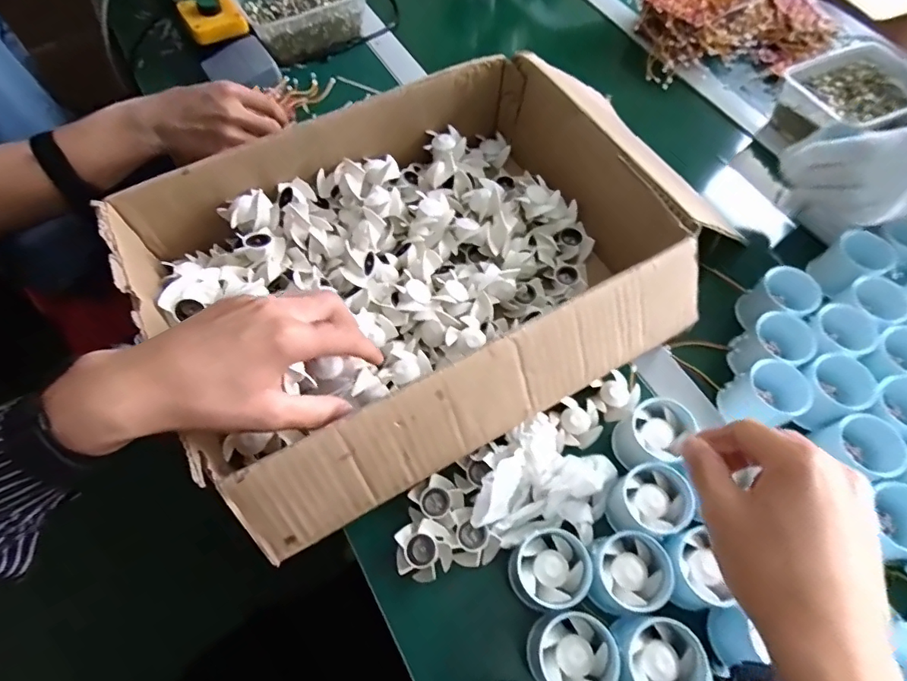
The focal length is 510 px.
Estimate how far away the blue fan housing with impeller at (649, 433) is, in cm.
43.5
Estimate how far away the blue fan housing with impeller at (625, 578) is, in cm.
37.5
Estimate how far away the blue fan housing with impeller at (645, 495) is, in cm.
39.9
